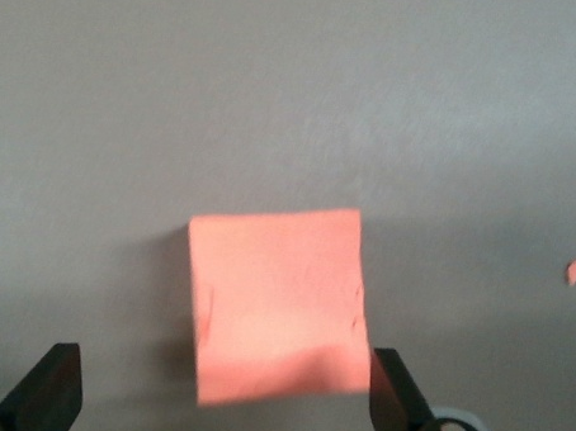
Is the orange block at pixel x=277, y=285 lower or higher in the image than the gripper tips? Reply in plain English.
In the image, the orange block at pixel x=277, y=285 appears higher than the gripper tips.
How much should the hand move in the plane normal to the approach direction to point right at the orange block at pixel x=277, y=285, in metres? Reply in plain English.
The sideways and vertical offset from the gripper's axis to the orange block at pixel x=277, y=285 is 0.017 metres to the right and 0.029 metres up.
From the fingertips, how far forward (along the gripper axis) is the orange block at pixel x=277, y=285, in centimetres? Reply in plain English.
The fingertips would draw level with the orange block at pixel x=277, y=285 after a forward move of 0.7 centimetres.
